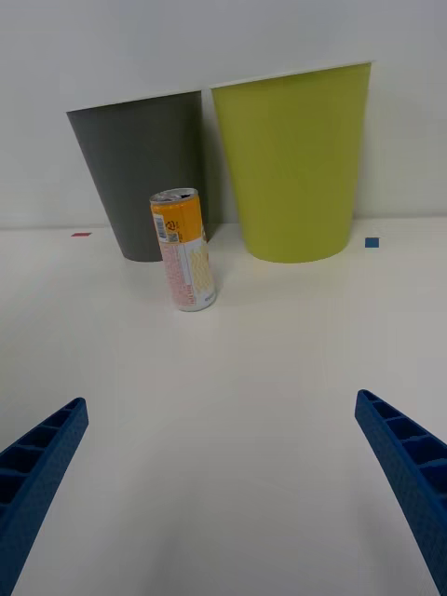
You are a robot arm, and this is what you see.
In this picture, how far from the camera is the gray bin at pixel (x=145, y=175)? Give it in metres. Number only.
=> 0.500
In this picture, how far from the camera is the can at pixel (x=184, y=250)? Give it in metres. Number only.
=> 0.392
In this picture, how far from the camera is the light green bin at pixel (x=295, y=161)? Give it in metres. Number only.
=> 0.430
the can at pixel (x=184, y=250) how wide
Give it in metres. Number only.
=> 0.052
how long the can at pixel (x=184, y=250) in real life
Give it in metres. Number only.
=> 0.141
